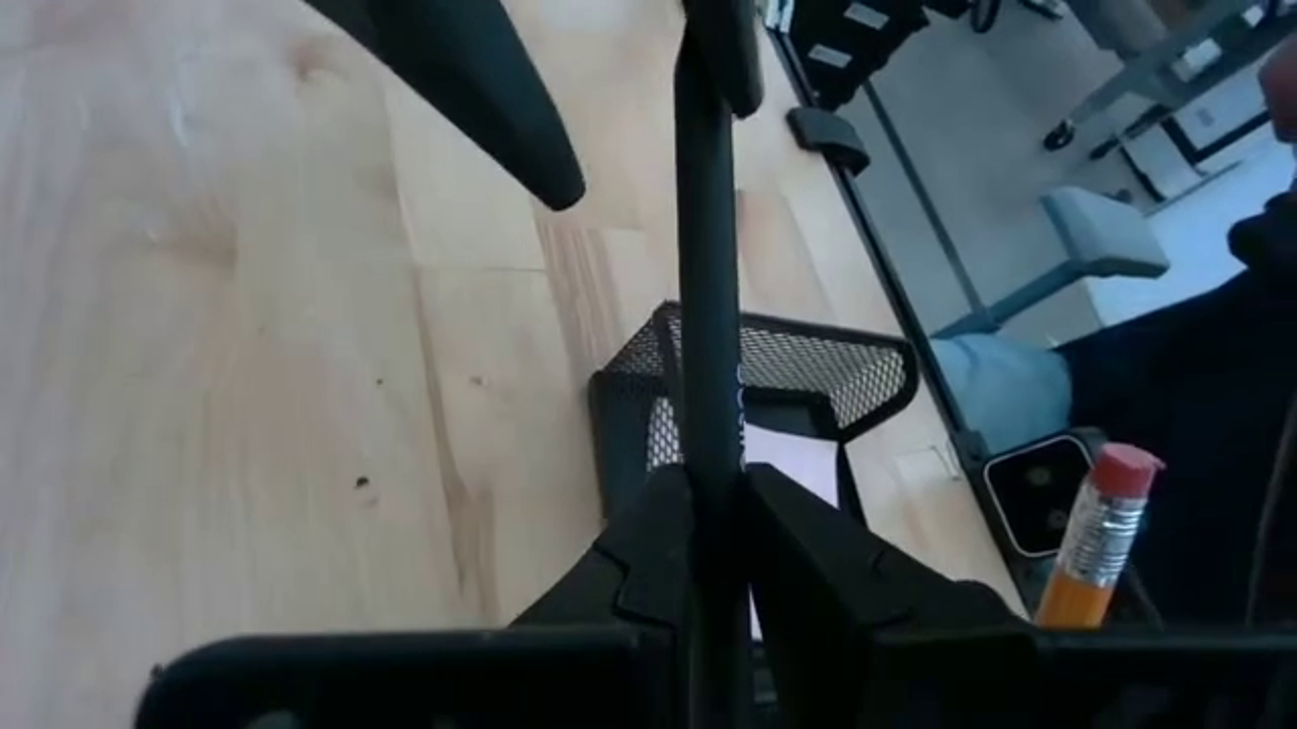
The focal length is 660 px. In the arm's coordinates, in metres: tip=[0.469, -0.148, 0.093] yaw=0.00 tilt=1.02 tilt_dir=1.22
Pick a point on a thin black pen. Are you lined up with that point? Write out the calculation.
Thin black pen: at (708, 304)
Spot straight below the gripper: (714, 485)
Error right in the picture ≈ -0.011 m
Error up in the picture ≈ 0.021 m
Picture right, in the arm's axes = (cos(yaw), sin(yaw)) = (cos(0.00), sin(0.00)) = (1.000, 0.000)
Picture up, in the arm's axes = (-sin(yaw), cos(yaw)) = (0.000, 1.000)
Move = error right × picture right + error up × picture up = -0.011 × (1.000, 0.000) + 0.021 × (0.000, 1.000) = (-0.011, 0.021) m
Target = tip + move = (0.469, -0.148) + (-0.011, 0.021) = (0.458, -0.127) m
Length of the move = √((-0.011)² + 0.021²) = 0.024 m
Lined up (within 0.02 m)? 0.024 ≥ 0.02, so no
